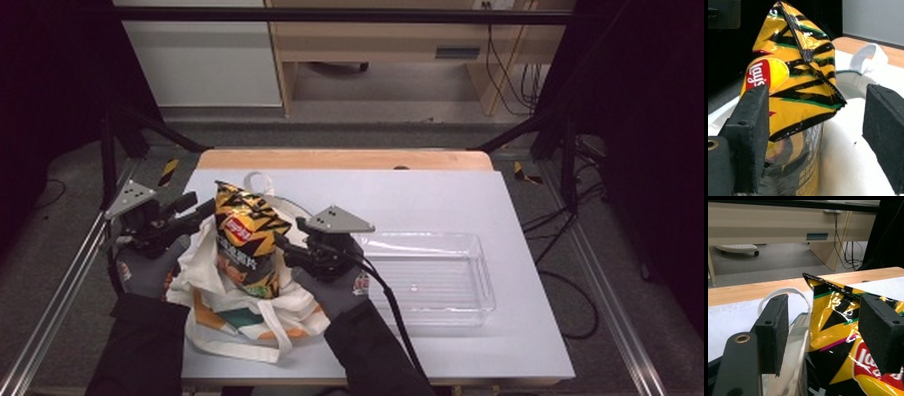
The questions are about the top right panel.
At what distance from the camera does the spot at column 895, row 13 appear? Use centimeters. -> Depth: 145.6 centimeters.
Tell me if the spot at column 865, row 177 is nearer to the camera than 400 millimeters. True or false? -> true
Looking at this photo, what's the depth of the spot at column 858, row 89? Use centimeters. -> Somewhere near 31.6 centimeters.
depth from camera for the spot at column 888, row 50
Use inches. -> Somewhere near 21.0 inches.
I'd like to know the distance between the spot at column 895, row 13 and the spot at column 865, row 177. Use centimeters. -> Straight line: 145.3 centimeters.
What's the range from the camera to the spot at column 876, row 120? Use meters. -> Maybe 0.093 meters.
